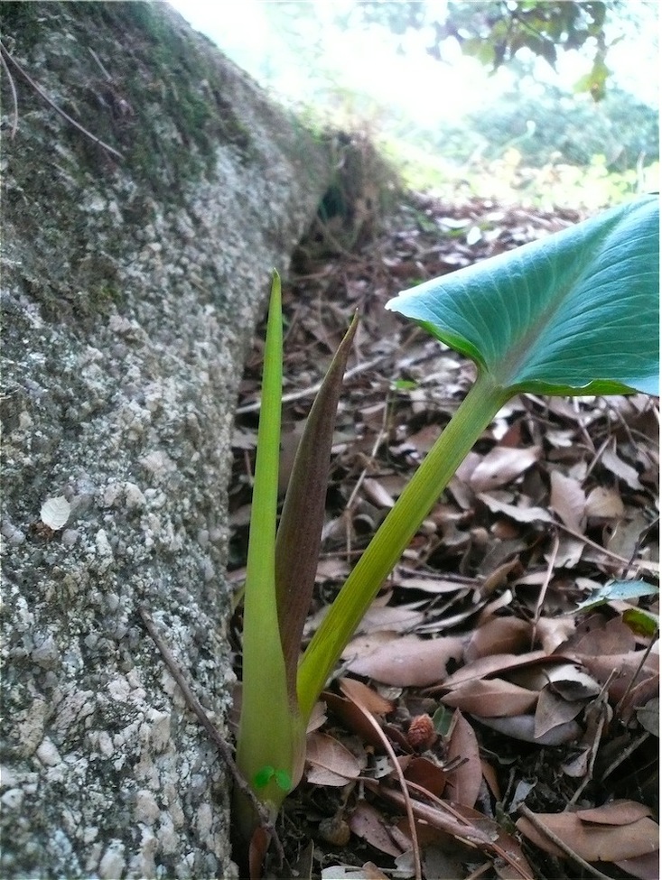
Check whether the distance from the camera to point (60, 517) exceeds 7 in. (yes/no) yes
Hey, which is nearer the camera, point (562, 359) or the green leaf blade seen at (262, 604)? the green leaf blade seen at (262, 604)
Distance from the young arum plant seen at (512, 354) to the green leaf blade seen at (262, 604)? 5.3 in
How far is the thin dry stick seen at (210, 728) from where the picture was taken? 10.6 in
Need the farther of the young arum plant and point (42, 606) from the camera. the young arum plant
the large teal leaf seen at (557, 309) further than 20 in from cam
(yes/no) no
